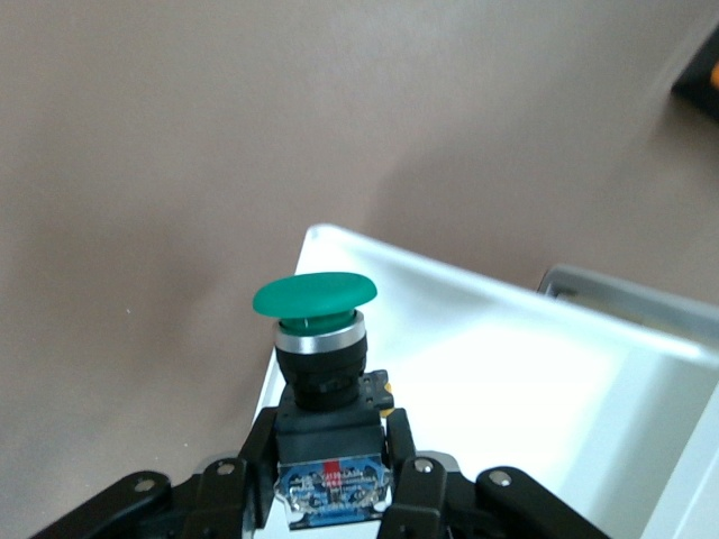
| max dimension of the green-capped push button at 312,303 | 4 centimetres |
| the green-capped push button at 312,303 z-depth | 13 centimetres |
